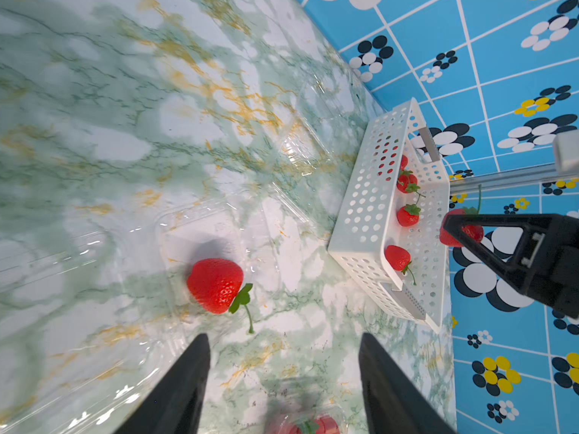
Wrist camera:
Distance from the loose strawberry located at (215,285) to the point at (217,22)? Roughly 24.7 centimeters
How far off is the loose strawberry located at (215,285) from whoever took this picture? Roughly 19.9 centimeters
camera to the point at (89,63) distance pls Roughly 17.3 centimeters
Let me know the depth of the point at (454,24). Roughly 40.5 centimeters
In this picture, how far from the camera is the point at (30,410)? Roughly 14.4 centimeters
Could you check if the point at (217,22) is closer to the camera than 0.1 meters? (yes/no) No
